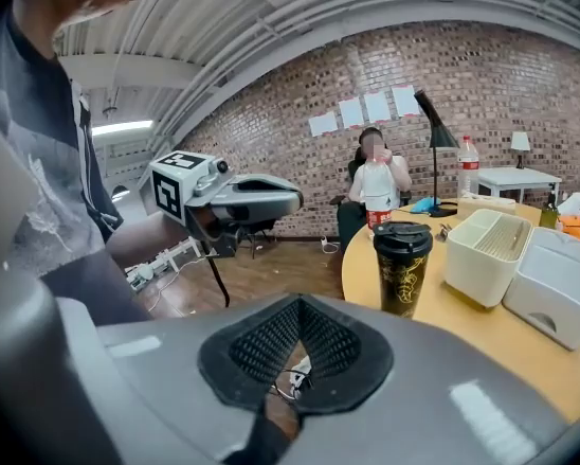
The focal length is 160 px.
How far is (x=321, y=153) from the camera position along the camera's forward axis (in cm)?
163.1

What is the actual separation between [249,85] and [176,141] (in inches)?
93.52

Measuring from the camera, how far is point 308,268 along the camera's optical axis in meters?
1.713

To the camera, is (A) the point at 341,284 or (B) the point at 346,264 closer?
(B) the point at 346,264

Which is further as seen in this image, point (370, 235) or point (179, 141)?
point (179, 141)

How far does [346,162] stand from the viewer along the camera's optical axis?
1542mm

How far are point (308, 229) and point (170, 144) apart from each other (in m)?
3.655

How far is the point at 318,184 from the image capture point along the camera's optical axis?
1829 millimetres

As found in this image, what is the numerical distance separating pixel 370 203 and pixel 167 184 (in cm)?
52.1

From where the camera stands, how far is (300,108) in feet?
4.886

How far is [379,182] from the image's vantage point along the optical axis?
0.440 meters

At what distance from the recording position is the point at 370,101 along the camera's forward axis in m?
1.127

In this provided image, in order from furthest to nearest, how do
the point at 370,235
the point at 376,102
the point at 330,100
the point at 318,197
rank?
the point at 318,197
the point at 330,100
the point at 376,102
the point at 370,235

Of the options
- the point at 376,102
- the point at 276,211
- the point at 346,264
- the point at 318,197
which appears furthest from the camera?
the point at 318,197

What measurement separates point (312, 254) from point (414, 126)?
177.6 cm

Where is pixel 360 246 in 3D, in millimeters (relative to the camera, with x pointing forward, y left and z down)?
(534, -248, 52)

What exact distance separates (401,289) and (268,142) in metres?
2.140

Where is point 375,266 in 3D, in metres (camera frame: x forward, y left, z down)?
(0.421, -0.243, 0.102)

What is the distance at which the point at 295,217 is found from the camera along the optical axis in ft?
7.277

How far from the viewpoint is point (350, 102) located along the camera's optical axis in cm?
122.0

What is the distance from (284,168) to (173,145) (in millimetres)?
3070

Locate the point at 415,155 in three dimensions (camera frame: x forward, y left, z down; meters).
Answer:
(1.163, -1.208, -0.726)

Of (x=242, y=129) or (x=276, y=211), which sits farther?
(x=242, y=129)
